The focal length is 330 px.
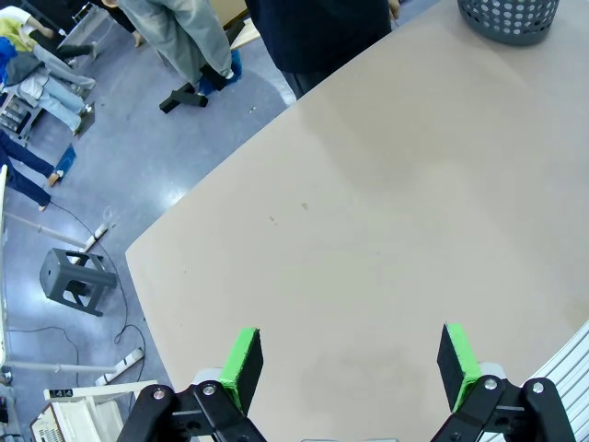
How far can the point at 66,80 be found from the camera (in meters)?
2.65

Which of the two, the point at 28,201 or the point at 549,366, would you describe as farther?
the point at 28,201

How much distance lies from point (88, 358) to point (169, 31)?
6.978 feet

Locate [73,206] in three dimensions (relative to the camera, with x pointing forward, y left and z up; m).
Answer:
(2.348, 1.831, 0.155)

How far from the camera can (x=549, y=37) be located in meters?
0.42

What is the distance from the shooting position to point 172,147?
2.01 metres

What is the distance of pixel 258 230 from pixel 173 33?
172.0 centimetres

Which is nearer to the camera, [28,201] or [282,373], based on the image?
[282,373]

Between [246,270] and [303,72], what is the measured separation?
1.492ft

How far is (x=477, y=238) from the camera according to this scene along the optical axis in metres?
0.40

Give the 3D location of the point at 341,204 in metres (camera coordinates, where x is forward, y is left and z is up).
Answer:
(0.494, -0.072, 0.031)

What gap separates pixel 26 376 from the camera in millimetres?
2103

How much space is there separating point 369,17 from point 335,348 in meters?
0.61

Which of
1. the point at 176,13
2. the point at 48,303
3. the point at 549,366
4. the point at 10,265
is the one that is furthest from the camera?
the point at 10,265

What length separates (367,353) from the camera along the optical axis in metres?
0.42

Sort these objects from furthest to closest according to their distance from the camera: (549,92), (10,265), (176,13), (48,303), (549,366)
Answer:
(10,265), (48,303), (176,13), (549,92), (549,366)

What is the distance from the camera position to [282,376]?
0.45 meters

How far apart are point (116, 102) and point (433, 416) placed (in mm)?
3119

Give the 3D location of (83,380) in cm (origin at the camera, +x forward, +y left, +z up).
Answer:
(176.7, 142.5, -105.3)

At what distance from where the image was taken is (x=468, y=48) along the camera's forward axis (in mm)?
480

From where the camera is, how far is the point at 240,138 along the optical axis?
5.889 ft

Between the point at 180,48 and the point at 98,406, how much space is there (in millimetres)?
2109
